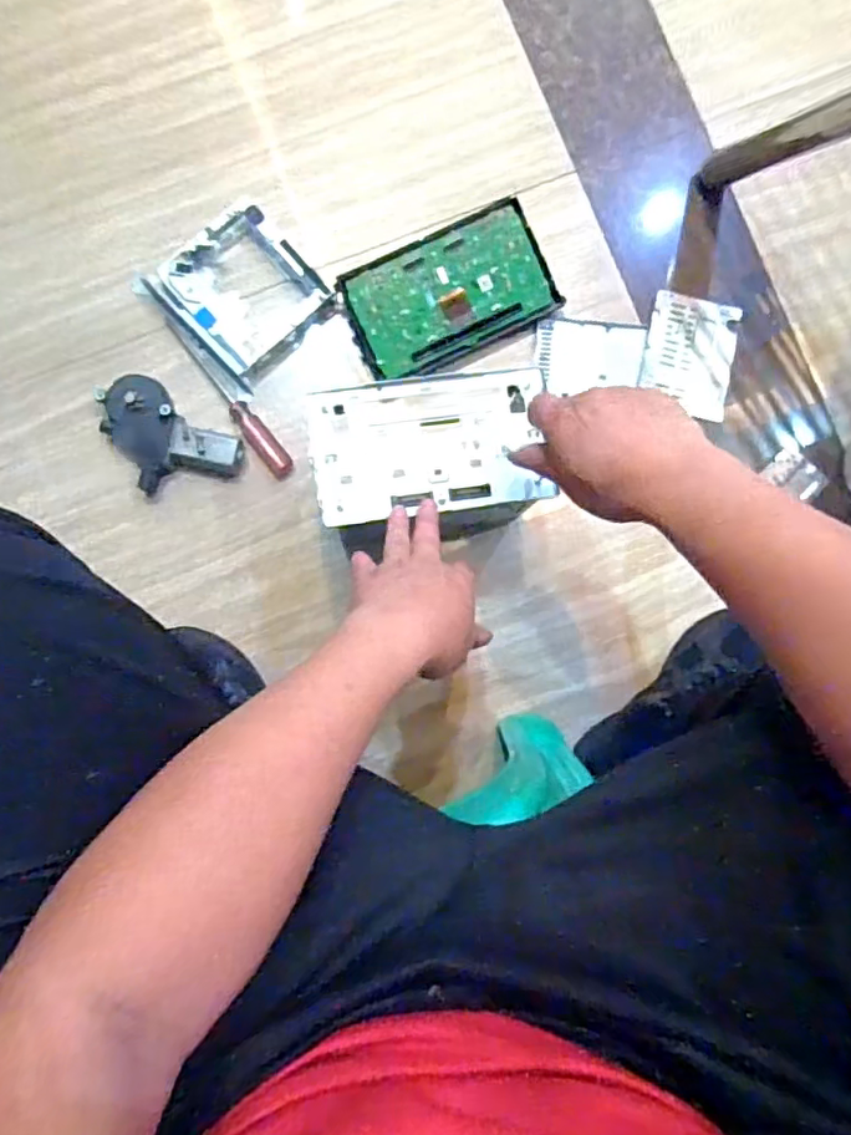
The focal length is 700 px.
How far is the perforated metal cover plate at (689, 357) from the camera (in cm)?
76.0
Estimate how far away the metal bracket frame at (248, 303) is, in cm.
74.5
